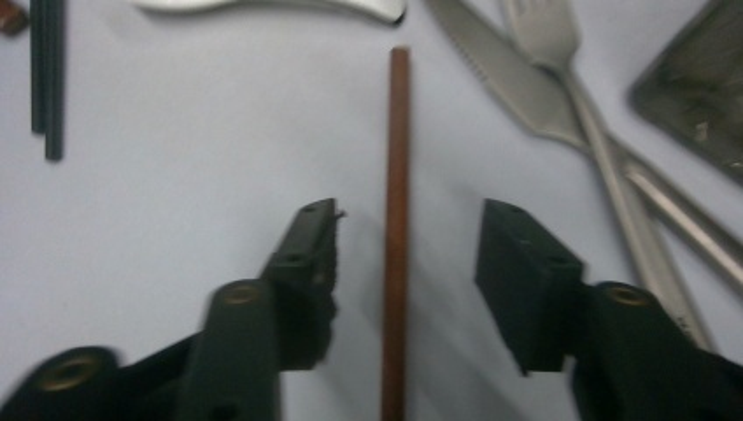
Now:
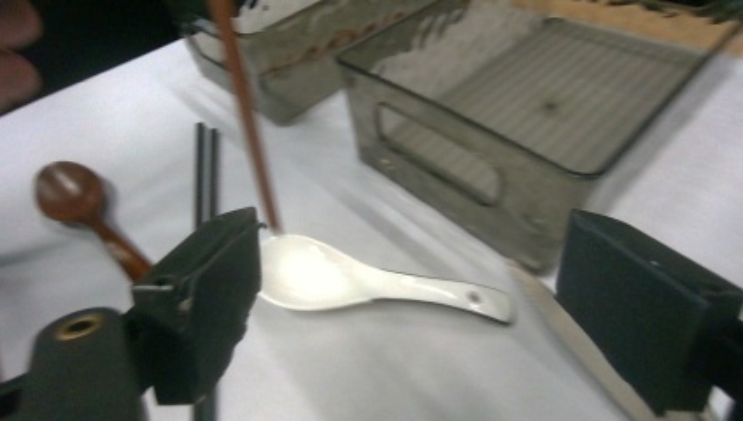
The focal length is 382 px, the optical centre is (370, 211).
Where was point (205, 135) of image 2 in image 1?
out of view
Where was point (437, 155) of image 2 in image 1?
out of view
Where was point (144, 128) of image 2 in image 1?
out of view
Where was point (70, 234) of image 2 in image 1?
out of view
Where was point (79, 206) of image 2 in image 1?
out of view
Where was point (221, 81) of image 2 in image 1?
out of view
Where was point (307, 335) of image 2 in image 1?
[169, 43]
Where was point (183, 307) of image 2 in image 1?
on the gripper
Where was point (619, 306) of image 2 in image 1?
on the gripper
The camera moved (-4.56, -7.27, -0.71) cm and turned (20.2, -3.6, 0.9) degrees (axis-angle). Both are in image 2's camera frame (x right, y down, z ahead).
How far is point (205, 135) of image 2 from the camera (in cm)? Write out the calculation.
In image 1: out of view, so can't triangulate
Estimated depth ≈ 31.1 cm
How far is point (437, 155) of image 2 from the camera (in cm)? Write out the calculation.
In image 1: out of view, so can't triangulate
Estimated depth ≈ 24.2 cm
